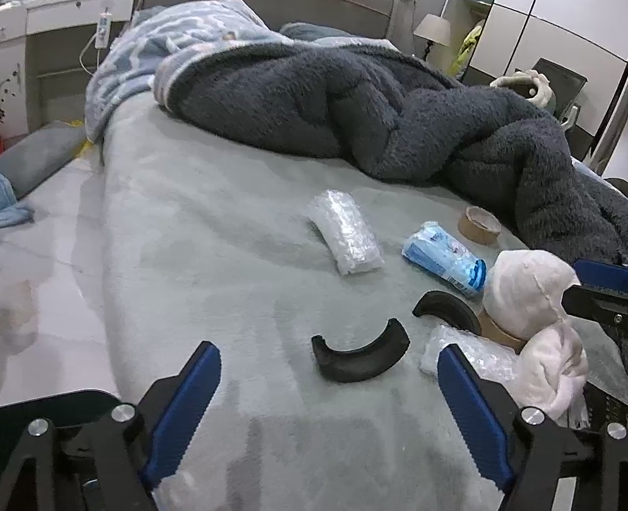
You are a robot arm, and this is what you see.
Point to the wardrobe. Don't guess: give "skip" if it isn't shown. (546, 41)
At what distance from the camera does the grey-green bed sheet located at (201, 246) appear? Round it. Don't guess: give "skip" if it isn't shown. 23 cm
Of the bubble-wrap roll located at (344, 238) and the spot at (456, 39), which lies nearer to the camera? Don't guess: give "skip" if it isn't shown. the bubble-wrap roll located at (344, 238)
How far into the scene is the spot at (46, 244), counting from the camera? Round it. 71 cm
Let me check the distance from the blue tissue pack located at (444, 260) to the spot at (567, 280). Round it. Don't guess: give "skip" if it isn't shown. 10 cm
